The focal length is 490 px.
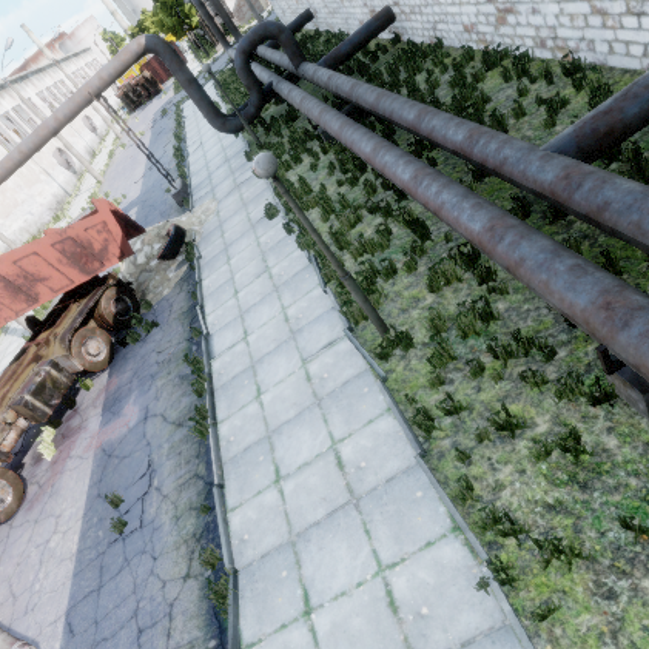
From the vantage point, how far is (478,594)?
483 centimetres

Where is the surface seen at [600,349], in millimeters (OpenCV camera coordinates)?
(2531, 246, 4768)

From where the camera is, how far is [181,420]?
31.9ft

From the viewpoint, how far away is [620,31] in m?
9.10

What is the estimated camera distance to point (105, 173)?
41.0 metres

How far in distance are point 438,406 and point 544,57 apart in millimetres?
9214

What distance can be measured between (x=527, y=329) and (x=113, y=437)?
349 inches

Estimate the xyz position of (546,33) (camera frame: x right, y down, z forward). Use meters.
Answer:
(4.52, -5.97, 10.88)

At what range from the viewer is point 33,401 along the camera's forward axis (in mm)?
11370

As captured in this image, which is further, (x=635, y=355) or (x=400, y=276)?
(x=400, y=276)

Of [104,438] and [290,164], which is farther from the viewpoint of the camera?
[290,164]

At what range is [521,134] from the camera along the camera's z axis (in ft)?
32.5

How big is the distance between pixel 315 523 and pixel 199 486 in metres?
2.62

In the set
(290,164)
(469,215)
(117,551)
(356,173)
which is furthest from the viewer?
(290,164)

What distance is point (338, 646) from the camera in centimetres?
515

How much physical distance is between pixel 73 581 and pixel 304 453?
4.93 meters

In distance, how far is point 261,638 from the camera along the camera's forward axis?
18.5ft

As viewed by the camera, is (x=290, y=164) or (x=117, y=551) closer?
(x=117, y=551)

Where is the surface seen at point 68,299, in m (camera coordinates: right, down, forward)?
(-7.63, -0.71, 14.16)

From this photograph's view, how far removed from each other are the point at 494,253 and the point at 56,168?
1870 inches

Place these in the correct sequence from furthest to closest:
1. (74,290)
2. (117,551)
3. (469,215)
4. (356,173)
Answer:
(74,290)
(356,173)
(117,551)
(469,215)

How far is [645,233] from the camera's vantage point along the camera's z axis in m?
5.26

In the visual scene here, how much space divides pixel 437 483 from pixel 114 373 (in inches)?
400
